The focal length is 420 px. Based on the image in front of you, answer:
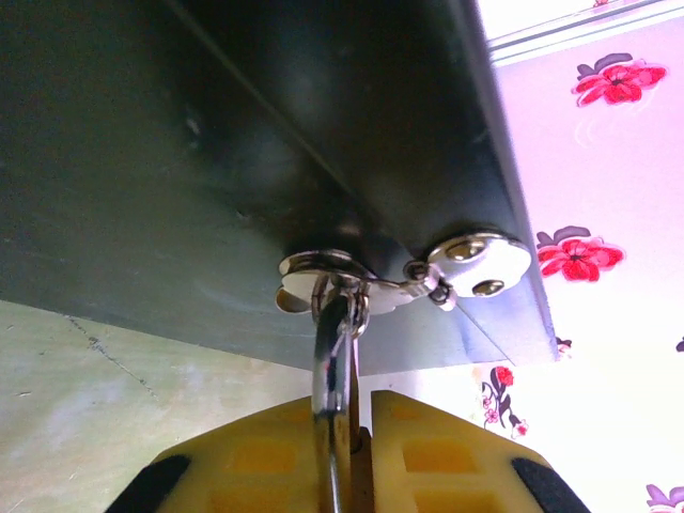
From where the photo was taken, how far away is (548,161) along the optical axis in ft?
2.169

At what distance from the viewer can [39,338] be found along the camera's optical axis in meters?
0.098

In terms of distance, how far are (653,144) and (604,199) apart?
0.099m

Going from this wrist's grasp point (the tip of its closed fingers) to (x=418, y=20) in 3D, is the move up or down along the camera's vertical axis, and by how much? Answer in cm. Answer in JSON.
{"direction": "up", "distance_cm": 5.0}

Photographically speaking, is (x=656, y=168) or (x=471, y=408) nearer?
(x=471, y=408)

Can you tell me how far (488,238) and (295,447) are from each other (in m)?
0.046

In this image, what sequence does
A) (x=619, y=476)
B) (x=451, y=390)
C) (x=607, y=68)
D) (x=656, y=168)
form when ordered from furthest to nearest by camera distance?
(x=607, y=68) → (x=656, y=168) → (x=619, y=476) → (x=451, y=390)

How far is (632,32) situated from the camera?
63.8cm

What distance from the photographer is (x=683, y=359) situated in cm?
54.1

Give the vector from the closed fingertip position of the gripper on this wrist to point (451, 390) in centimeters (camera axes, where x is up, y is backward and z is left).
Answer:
(-10.9, -33.8, -11.2)

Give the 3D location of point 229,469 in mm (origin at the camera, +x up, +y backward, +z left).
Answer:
(-32, -62, 17)

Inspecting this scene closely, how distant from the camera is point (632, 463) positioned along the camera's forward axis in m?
0.545

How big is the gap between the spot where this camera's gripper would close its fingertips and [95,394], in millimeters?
67

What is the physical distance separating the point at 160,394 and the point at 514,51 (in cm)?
77.1

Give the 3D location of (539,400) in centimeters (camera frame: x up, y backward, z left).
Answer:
(-20.9, -60.5, -28.6)

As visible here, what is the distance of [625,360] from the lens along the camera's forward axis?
56.8cm

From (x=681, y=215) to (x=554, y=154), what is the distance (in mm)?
189

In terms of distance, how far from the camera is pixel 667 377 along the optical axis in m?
0.544

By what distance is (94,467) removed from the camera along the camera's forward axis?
0.351 feet

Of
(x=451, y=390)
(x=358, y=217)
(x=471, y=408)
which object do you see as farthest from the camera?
(x=471, y=408)

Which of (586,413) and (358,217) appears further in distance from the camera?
(586,413)

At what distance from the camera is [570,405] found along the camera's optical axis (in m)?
0.587

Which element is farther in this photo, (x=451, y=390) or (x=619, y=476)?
(x=619, y=476)

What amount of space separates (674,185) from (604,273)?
15.2cm

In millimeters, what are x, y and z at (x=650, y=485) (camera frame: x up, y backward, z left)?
(-293, -532, -394)

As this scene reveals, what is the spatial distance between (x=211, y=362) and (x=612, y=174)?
66.8 cm

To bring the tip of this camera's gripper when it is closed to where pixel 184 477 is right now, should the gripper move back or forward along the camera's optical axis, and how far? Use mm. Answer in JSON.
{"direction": "back", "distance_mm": 36}
